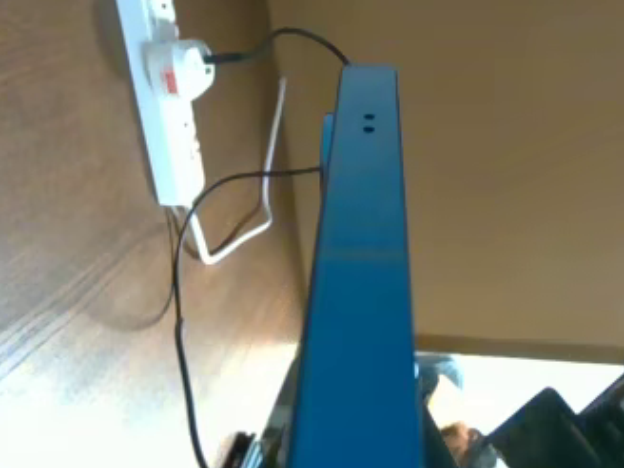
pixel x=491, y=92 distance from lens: 83.9 centimeters
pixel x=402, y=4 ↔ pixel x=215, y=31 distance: 27.4 centimeters
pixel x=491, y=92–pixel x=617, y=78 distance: 16.7 centimeters
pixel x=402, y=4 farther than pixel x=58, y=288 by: 37.0 centimeters
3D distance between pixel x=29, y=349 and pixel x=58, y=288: 4.7 centimeters
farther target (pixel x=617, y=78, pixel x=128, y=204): pixel x=617, y=78
